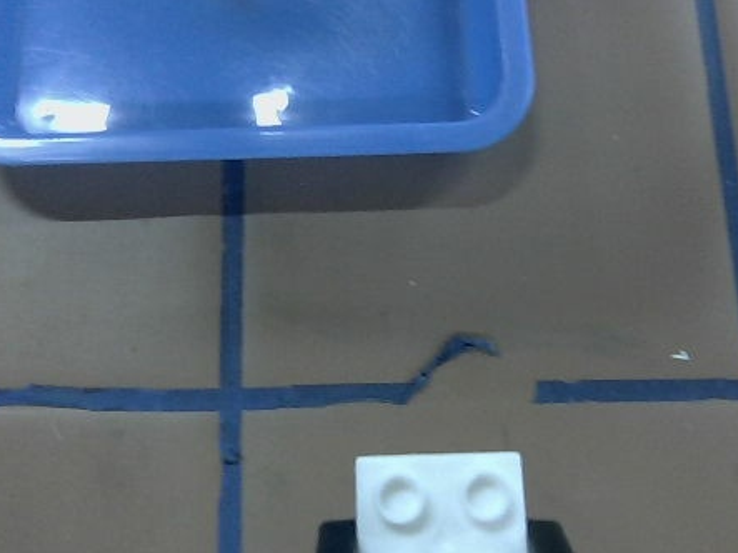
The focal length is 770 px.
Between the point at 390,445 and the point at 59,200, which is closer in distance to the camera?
the point at 390,445

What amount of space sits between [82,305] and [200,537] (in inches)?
4.50

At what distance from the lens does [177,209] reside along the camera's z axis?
36.0cm

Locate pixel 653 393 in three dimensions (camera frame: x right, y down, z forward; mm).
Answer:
(127, 52, 342)

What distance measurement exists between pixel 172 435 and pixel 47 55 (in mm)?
194

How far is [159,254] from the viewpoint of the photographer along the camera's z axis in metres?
0.354

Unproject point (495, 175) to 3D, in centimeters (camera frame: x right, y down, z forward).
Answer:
(6.0, -4.8, 36.7)

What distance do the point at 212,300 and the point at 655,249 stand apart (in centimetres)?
20.5

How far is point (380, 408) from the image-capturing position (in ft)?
1.110

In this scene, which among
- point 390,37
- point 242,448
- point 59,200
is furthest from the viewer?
point 390,37

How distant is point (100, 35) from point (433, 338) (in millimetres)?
219

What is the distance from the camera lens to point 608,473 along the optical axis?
0.333 metres

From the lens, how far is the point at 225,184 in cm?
36.3

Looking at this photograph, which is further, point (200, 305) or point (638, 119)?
point (638, 119)

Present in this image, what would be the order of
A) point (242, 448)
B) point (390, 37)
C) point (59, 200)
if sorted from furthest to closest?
point (390, 37) > point (59, 200) > point (242, 448)

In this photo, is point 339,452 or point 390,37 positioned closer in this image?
point 339,452

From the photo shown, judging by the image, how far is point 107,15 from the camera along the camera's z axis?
1.263 ft

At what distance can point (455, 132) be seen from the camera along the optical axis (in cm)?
33.7

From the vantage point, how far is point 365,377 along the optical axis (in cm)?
34.2

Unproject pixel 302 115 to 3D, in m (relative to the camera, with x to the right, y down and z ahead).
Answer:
(-0.032, -0.077, 0.373)

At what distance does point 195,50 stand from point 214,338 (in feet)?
0.470

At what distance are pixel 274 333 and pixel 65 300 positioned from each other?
94 millimetres

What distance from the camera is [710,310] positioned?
352 mm
